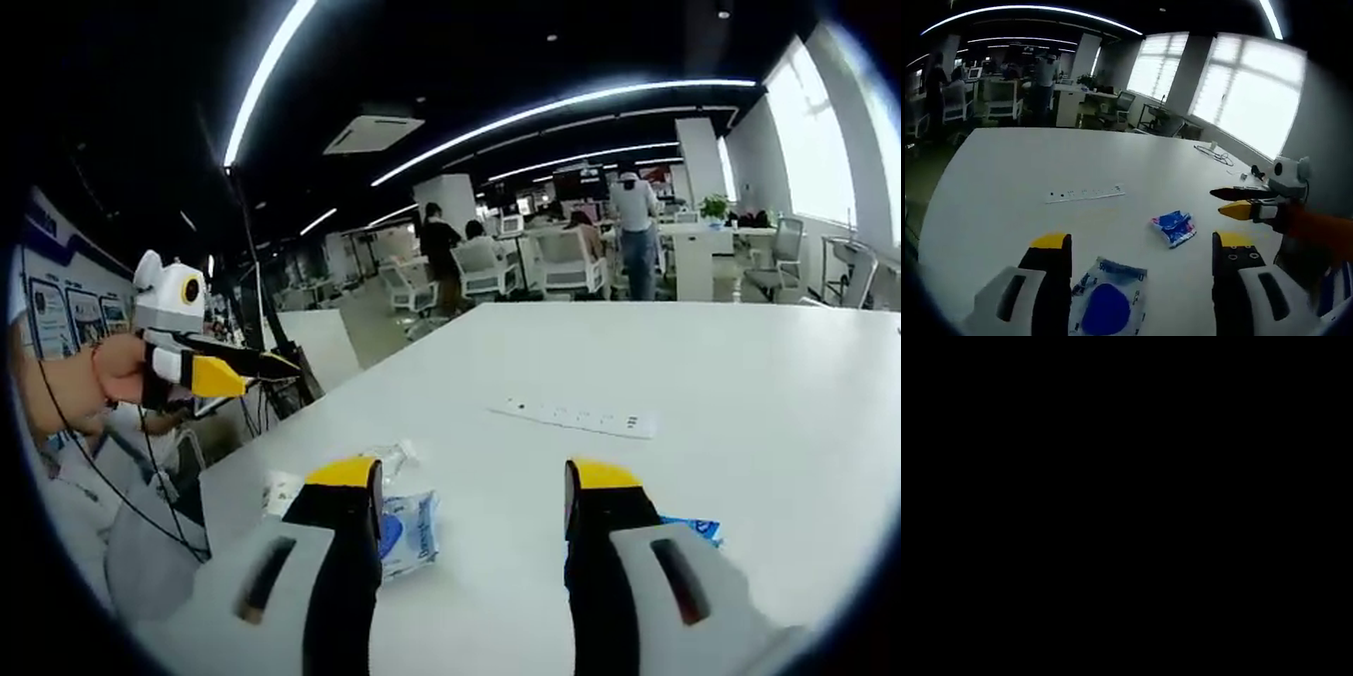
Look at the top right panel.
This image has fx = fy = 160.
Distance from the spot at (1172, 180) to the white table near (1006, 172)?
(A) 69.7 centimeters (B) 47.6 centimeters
A
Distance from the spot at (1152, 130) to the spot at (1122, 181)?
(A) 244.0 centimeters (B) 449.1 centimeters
A
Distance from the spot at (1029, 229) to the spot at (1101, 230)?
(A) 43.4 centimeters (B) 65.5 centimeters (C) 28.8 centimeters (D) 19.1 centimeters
D
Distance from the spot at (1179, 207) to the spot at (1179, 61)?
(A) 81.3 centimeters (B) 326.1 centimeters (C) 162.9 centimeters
B
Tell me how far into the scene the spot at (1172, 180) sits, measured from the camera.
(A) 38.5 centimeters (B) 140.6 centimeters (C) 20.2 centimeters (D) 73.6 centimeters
D
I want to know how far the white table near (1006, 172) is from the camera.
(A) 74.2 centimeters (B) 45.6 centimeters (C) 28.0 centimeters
B
